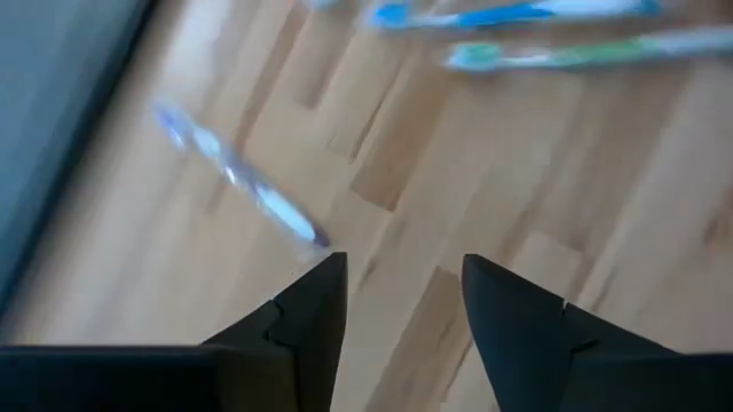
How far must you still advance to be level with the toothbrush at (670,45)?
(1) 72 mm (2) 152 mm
(2) 152 mm

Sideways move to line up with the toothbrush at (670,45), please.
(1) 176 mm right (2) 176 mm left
(1) 176 mm right

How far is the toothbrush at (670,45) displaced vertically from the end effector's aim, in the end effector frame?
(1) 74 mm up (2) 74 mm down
(1) 74 mm up

